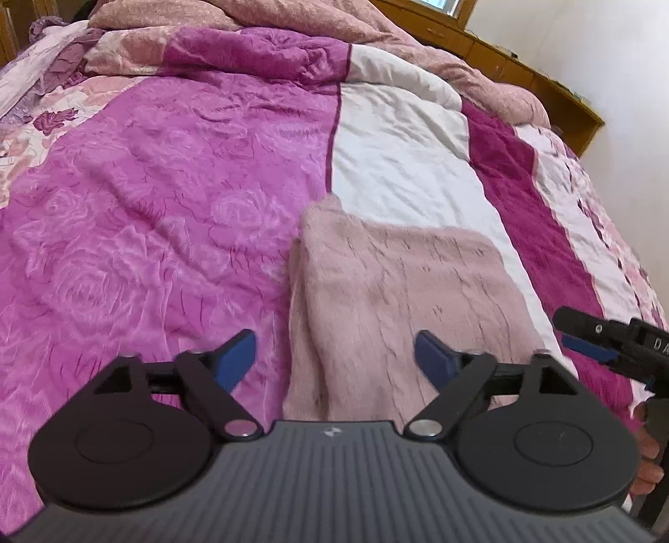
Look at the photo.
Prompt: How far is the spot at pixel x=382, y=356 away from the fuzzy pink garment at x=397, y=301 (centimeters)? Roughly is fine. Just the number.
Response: 6

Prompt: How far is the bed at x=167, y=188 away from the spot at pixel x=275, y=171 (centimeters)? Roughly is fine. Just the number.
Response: 14

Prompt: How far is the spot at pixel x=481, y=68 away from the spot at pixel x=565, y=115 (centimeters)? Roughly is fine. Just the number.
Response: 75

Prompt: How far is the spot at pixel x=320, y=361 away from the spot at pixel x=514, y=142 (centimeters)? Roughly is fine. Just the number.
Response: 67

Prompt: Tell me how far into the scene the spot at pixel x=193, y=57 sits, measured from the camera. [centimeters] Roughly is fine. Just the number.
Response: 49

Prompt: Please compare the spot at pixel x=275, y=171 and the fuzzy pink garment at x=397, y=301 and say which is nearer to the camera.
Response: fuzzy pink garment at x=397, y=301

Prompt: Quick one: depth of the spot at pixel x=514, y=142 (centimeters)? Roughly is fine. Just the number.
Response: 59

